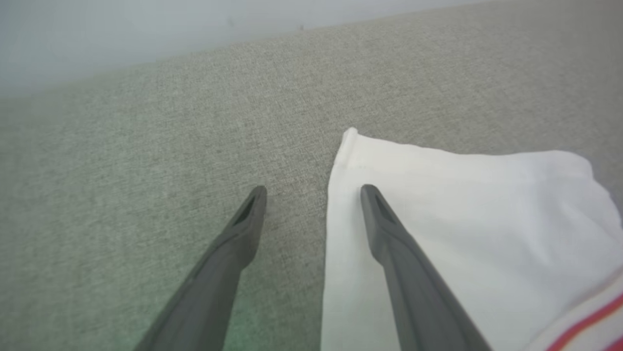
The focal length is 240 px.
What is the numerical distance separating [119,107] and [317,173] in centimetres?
10.0

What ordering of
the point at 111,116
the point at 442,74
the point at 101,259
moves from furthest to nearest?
the point at 442,74 > the point at 111,116 > the point at 101,259

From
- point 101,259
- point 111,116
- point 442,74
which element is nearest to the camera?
point 101,259

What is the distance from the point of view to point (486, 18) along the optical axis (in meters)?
0.16

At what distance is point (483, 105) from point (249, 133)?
0.12 metres

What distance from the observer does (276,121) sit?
0.11 metres

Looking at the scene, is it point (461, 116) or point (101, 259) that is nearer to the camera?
point (101, 259)

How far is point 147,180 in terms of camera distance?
0.09m

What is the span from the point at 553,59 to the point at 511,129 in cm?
8.6

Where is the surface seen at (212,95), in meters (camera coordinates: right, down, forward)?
(-0.049, -0.044, 0.112)

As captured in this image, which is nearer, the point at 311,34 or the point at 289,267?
the point at 289,267

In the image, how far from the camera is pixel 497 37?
0.499 ft

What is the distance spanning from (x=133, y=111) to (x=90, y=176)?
0.116 feet

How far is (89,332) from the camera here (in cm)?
7.0

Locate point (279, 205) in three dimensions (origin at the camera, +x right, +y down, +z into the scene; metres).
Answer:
(-0.014, 0.008, 0.094)

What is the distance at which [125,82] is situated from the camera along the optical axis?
0.12m

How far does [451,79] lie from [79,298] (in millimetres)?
190

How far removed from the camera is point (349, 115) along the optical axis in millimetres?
115

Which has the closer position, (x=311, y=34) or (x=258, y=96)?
(x=258, y=96)

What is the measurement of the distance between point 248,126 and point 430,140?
0.286ft

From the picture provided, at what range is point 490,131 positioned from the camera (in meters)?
0.11

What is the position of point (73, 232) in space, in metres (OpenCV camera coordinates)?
(-0.089, 0.017, 0.082)

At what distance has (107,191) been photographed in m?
0.09
